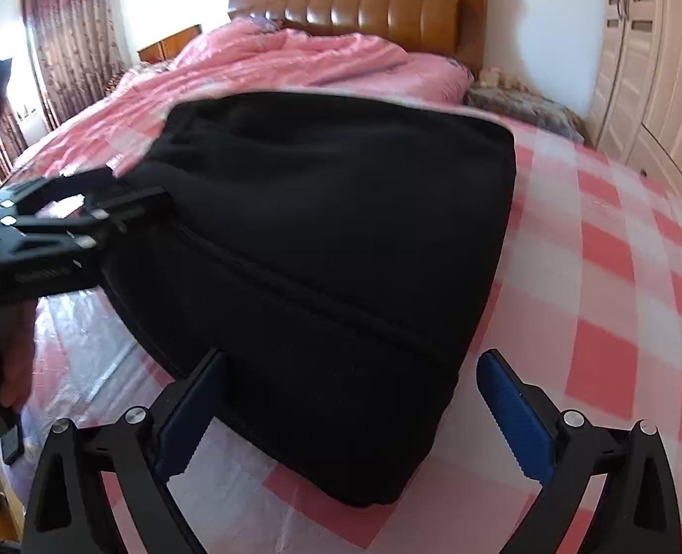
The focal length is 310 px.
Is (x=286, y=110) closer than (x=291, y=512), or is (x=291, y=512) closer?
(x=291, y=512)

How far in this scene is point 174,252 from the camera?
135mm

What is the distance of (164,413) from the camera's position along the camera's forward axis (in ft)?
0.228

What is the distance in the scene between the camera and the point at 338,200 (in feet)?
0.488

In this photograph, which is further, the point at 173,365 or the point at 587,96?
the point at 587,96

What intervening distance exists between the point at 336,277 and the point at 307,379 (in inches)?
1.55

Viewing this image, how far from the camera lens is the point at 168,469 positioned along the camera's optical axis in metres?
0.057

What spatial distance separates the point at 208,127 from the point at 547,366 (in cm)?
29.9

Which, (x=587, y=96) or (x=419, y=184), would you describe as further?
(x=587, y=96)

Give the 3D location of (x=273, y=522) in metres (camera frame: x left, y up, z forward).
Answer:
(0.032, -0.113, 0.106)

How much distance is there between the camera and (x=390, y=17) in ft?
3.614

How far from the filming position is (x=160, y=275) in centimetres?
13.2

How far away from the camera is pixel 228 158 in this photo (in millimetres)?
196

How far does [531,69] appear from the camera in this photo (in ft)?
3.410

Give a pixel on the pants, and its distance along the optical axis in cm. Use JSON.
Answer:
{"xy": [330, 238], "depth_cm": 12.9}

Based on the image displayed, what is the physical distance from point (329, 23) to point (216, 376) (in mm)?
1837

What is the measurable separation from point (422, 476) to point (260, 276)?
0.371 ft

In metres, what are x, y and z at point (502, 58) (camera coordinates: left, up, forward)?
(-0.799, 1.090, 1.086)
